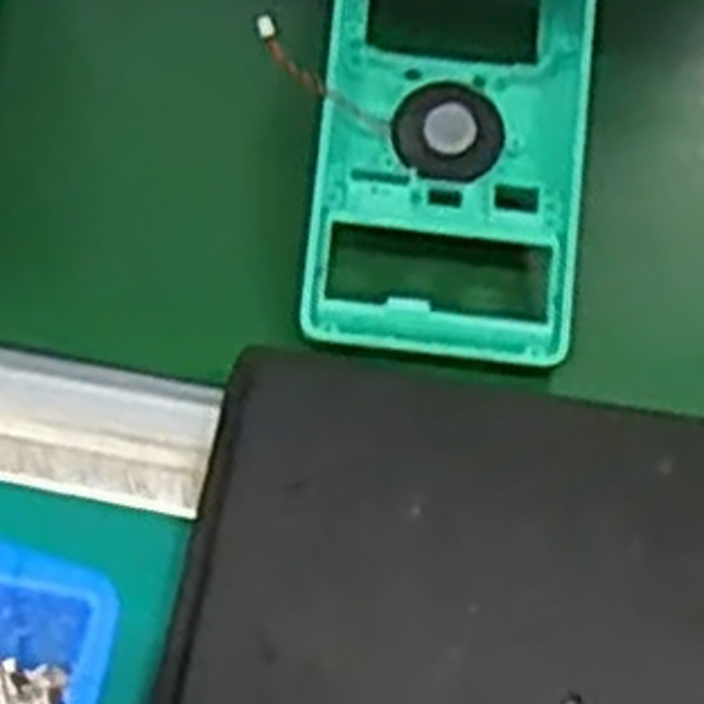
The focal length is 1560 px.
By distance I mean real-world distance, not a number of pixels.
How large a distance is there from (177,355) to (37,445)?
0.174 ft

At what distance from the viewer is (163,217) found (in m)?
0.503

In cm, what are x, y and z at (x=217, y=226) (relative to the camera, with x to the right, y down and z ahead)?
(-4.3, -4.0, 50.2)

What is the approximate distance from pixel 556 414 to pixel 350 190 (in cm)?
10.3

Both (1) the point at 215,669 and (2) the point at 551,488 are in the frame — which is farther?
(2) the point at 551,488

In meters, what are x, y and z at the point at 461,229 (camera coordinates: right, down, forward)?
(0.033, -0.037, 0.481)

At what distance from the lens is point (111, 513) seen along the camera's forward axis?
42.6cm

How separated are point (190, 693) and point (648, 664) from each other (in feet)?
0.372

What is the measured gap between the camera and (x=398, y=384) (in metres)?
0.424

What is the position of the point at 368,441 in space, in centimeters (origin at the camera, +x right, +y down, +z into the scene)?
(0.4, 2.4, 41.0)

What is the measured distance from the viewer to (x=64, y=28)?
54.4cm

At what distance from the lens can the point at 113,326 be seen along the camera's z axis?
472 millimetres

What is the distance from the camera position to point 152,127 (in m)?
0.525

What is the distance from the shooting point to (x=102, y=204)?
0.505 meters

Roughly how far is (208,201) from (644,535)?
18.7 cm

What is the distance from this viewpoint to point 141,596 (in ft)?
1.335

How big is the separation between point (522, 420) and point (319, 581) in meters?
0.075

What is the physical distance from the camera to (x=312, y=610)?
1.243ft

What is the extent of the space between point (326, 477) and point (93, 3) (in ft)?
0.749
